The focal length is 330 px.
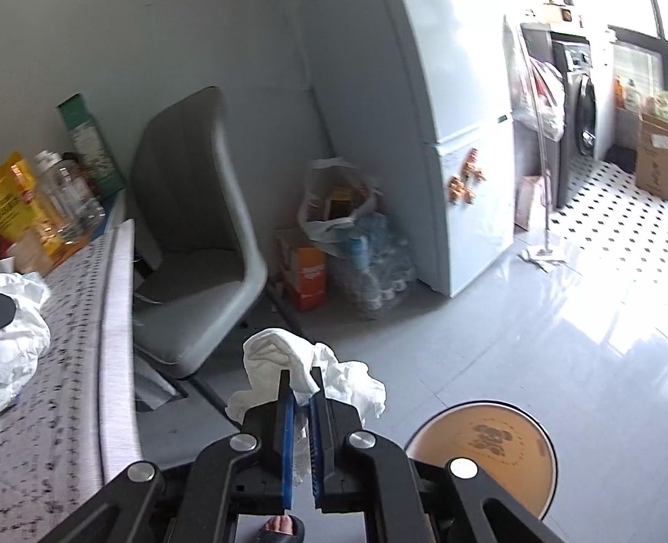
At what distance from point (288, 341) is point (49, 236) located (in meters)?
0.79

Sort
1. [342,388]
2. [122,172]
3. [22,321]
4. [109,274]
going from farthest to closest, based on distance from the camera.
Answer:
[122,172] > [109,274] > [22,321] > [342,388]

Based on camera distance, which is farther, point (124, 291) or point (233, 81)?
point (233, 81)

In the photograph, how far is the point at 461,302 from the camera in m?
1.14

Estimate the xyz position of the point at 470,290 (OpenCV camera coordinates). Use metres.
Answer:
(0.518, 0.066, 1.173)

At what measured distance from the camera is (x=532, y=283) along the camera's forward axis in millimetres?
1116

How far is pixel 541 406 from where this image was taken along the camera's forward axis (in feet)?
2.52

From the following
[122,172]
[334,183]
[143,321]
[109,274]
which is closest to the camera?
[109,274]

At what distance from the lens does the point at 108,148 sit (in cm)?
83.8

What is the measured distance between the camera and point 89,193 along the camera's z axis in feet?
1.96

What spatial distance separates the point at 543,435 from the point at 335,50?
3.524 ft

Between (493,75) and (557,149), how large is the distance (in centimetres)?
61.1

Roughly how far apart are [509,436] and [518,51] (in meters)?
1.28

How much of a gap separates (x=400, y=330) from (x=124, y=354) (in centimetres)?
95.9

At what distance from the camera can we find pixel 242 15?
84.5 cm

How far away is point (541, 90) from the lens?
3.213 ft

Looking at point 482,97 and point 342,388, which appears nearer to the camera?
point 342,388

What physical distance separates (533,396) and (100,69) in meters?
1.66

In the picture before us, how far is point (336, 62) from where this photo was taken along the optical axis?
2.921 ft

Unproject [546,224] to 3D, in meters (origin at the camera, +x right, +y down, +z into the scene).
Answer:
(0.879, -0.206, 1.150)

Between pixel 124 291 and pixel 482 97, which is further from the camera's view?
pixel 482 97

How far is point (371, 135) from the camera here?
1.00 meters

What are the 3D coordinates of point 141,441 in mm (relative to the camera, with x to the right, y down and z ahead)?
(-696, 625, 948)
